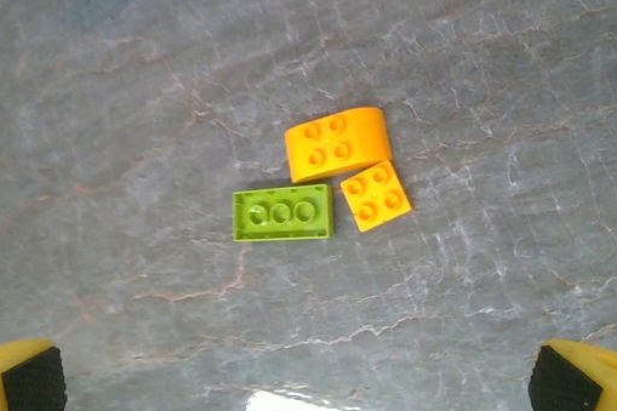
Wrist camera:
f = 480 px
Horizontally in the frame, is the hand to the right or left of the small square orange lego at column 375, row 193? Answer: left
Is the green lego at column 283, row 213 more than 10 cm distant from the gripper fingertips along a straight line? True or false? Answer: True
